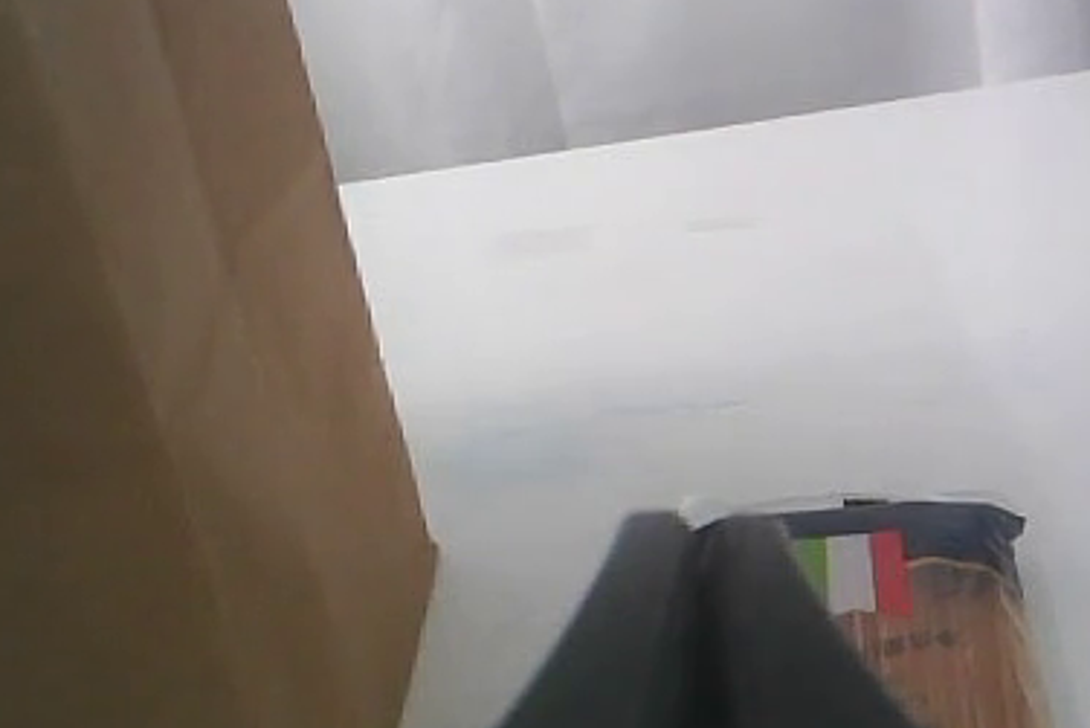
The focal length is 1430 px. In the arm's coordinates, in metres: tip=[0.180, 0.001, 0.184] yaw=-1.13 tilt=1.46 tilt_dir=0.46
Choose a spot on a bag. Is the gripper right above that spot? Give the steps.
Bag: pixel (97, 561)
Where the gripper would land: below the picture
Gap right in the picture: about -0.119 m
Gap up in the picture: about 0.118 m
Picture right, in the arm's axes = (cos(yaw), sin(yaw)) = (cos(-1.13), sin(-1.13)) = (0.427, -0.904)
Picture up, in the arm's axes = (-sin(yaw), cos(yaw)) = (0.904, 0.427)
Move = gap right * picture right + gap up * picture up = -0.119 * (0.427, -0.904) + 0.118 * (0.904, 0.427) = (0.056, 0.158) m
New position = tip + move = (0.180, 0.001) + (0.056, 0.158) = (0.236, 0.159) m
Length of the move = sqrt(0.056^2 + 0.158^2) = 0.168 m
Lined up (within 0.02 m)? 0.168 >= 0.02, so no
